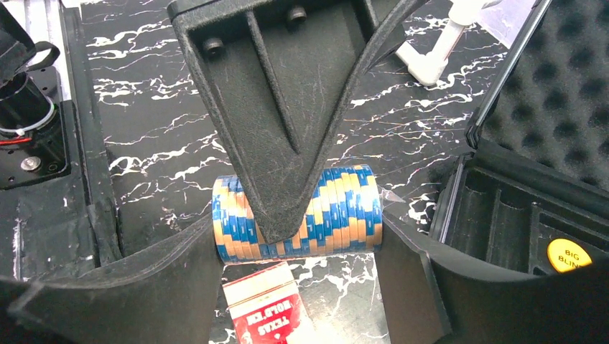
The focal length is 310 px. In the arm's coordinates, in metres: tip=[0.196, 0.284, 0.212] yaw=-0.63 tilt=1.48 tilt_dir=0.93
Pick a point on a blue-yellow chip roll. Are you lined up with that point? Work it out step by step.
Blue-yellow chip roll: pixel (341, 226)
Spot straight below the gripper: (301, 214)
Error right in the image ≈ 0.013 m
Error up in the image ≈ -0.016 m
Image right, in the arm's axes = (cos(yaw), sin(yaw)) = (cos(-0.63), sin(-0.63)) = (0.808, -0.589)
Image up, in the arm's axes = (-sin(yaw), cos(yaw)) = (0.589, 0.808)
Move = error right × image right + error up × image up = 0.013 × (0.808, -0.589) + (-0.016) × (0.589, 0.808) = (0.001, -0.021) m
New position = tip + move = (0.196, 0.284) + (0.001, -0.021) = (0.197, 0.263) m
Distance to move = √(0.001² + (-0.021)²) = 0.021 m
Lined up (within 0.02 m)? 0.021 ≥ 0.02, so no
